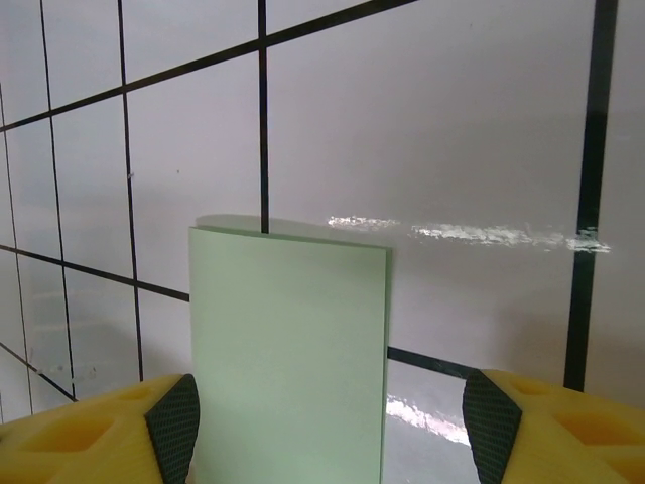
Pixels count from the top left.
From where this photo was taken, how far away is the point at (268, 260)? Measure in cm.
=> 14.8 cm
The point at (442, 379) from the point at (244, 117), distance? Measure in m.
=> 0.112 m
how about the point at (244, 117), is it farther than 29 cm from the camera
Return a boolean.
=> False
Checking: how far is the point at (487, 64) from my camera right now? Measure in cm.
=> 9.5 cm
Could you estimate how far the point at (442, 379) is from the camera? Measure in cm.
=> 11.0 cm
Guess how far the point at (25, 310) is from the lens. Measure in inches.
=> 13.1 in
